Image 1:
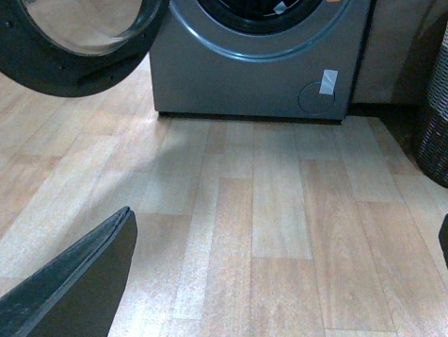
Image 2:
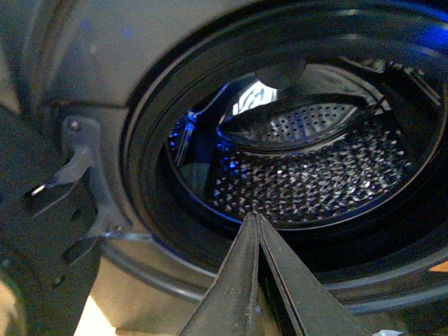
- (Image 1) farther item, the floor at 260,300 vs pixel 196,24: pixel 196,24
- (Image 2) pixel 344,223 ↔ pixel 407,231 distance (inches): 5.7
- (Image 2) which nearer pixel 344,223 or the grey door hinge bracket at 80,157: grey door hinge bracket at 80,157
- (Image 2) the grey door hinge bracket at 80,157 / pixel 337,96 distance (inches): 24.4
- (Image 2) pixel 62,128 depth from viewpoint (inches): 9.8
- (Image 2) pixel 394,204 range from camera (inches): 16.5
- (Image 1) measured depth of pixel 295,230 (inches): 33.1
